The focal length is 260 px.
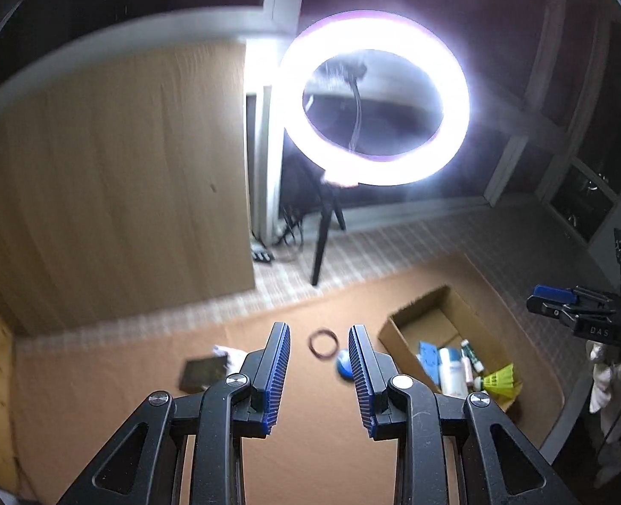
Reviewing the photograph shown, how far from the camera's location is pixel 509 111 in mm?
529

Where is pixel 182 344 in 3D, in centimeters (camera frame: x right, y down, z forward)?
(-20.6, 14.5, 36.7)

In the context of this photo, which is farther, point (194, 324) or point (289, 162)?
point (289, 162)

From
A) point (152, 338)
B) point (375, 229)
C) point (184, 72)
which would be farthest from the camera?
point (375, 229)

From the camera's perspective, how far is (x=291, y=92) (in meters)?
0.32

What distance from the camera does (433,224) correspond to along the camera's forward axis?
687 millimetres

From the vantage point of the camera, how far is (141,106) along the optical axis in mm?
246

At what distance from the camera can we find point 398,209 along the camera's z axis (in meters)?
0.71

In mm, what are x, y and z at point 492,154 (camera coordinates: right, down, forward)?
(634, -354, 717)

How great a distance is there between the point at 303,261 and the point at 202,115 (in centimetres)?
33.4

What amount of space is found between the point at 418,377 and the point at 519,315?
370mm

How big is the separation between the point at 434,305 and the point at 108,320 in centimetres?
62.7

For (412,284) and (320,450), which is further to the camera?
(412,284)

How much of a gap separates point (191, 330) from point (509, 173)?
111.5 cm

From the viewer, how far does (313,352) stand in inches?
15.34

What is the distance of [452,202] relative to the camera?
31.06 inches

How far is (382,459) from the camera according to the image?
0.27 meters

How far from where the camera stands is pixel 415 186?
67.8cm

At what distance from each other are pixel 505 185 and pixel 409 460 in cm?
109.8

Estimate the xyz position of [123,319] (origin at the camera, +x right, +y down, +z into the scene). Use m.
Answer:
(-0.339, 0.117, 0.375)

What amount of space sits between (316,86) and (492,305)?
571 millimetres

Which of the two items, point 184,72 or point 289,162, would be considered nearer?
point 184,72

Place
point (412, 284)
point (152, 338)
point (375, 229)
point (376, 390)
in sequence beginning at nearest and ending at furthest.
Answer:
point (376, 390) < point (152, 338) < point (412, 284) < point (375, 229)
